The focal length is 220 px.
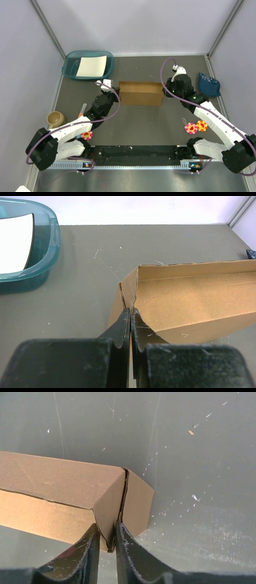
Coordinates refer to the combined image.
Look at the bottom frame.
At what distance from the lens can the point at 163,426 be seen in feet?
1.109

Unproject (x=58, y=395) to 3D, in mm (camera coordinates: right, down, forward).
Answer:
(-126, -167, 385)

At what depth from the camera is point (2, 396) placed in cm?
41.3

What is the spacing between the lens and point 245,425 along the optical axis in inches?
12.36

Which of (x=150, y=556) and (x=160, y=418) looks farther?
(x=160, y=418)

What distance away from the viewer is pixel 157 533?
319mm

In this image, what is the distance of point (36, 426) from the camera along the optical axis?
0.387 meters

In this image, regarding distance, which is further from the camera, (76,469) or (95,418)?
(95,418)

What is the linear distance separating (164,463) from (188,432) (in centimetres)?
5.7

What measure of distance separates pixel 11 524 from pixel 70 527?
59 millimetres

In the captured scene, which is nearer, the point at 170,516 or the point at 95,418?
the point at 170,516

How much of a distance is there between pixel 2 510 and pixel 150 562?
0.459 ft

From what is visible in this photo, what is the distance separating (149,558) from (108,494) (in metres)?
0.075

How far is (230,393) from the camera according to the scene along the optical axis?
1.063 ft

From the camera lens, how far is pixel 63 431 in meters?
0.374

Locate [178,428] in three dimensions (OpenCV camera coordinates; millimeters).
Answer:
(75, -89, 333)

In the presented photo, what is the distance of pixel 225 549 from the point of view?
298mm

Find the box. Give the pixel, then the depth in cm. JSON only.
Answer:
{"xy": [118, 496], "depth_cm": 16.9}
